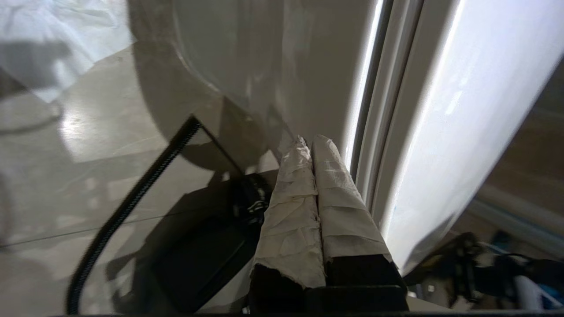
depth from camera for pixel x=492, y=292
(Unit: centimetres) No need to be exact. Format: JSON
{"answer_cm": 58}
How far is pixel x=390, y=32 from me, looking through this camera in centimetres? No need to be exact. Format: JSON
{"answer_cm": 15}
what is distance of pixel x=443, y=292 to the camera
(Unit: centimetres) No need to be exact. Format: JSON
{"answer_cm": 59}
